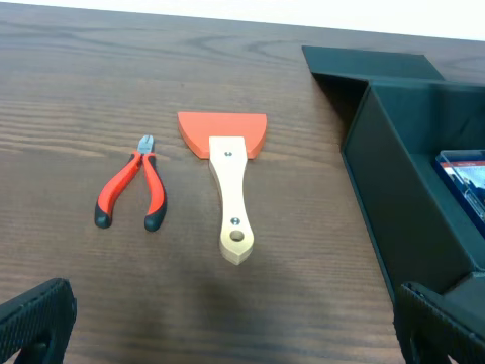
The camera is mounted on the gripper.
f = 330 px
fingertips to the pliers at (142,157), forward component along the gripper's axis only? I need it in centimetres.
20.8 cm
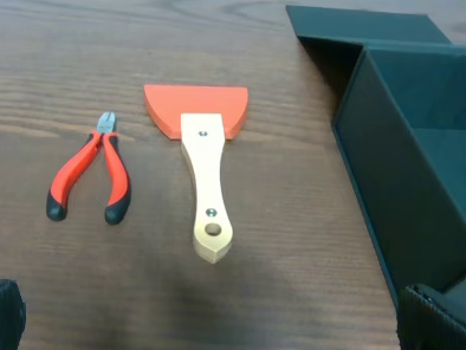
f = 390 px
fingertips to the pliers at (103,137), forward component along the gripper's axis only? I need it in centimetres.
20.8 cm
